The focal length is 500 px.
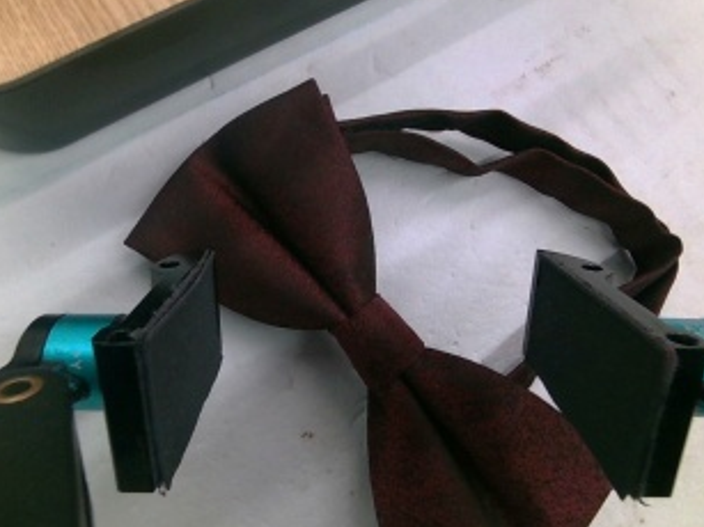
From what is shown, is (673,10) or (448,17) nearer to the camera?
(448,17)

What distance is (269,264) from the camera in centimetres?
10.8

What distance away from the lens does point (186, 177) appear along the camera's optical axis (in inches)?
4.51

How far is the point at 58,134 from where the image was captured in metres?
0.12

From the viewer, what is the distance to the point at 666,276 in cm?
13.6

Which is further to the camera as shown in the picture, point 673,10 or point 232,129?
point 673,10

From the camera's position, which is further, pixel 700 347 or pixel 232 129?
pixel 232 129

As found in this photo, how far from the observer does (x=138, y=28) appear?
0.328 ft

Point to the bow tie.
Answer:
(345, 317)

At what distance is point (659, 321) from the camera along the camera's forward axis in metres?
0.07

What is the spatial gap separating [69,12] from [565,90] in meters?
0.14

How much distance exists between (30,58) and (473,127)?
11.2 centimetres

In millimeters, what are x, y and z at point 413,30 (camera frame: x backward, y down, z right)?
(-153, -71, 19)

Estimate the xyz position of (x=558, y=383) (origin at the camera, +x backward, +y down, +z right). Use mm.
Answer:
(-94, 22, 38)

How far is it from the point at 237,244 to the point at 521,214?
0.280 feet

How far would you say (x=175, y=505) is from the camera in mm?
113

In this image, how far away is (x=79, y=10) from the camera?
120 mm

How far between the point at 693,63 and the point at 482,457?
159 millimetres
